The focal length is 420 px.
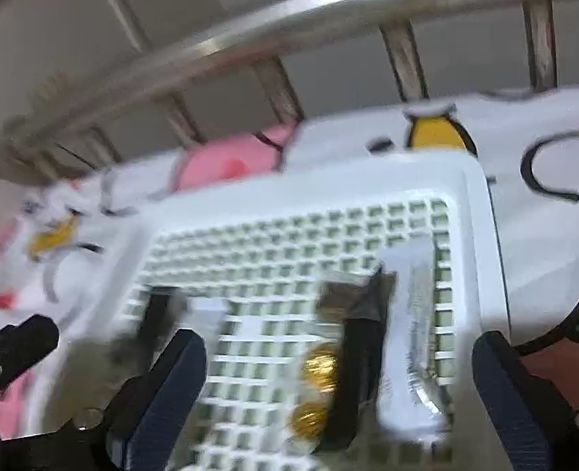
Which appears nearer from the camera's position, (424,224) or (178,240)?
(424,224)

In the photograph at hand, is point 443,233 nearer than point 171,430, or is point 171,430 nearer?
point 171,430

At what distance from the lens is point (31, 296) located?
0.428 m

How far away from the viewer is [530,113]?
0.312 m

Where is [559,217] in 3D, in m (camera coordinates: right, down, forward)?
(0.179, -0.011, 0.236)

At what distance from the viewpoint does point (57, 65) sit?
29.05 inches

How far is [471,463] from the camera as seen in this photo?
16.2cm

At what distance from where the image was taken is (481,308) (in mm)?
191

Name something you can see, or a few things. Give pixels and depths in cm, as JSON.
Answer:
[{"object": "silver packet", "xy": [412, 348], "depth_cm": 20.1}]

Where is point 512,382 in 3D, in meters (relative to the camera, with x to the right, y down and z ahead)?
(0.054, 0.037, 0.087)

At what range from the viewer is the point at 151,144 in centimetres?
52.6

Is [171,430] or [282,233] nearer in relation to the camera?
[171,430]

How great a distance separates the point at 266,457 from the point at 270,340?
7.7cm

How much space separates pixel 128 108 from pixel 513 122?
422 millimetres

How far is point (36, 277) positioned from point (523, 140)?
53.9 centimetres

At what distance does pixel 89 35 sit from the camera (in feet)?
2.674

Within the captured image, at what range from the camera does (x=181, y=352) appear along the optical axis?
0.108 metres

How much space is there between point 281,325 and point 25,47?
2.593 ft
